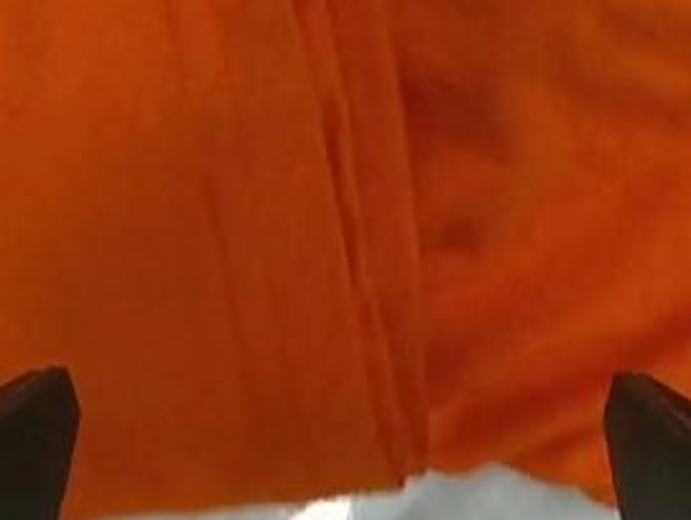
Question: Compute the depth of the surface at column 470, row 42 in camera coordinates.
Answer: Estimated at 6.5 inches.

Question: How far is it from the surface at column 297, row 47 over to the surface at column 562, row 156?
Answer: It comes to 2.0 inches.

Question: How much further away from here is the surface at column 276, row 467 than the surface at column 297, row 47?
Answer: 1.0 inches behind.

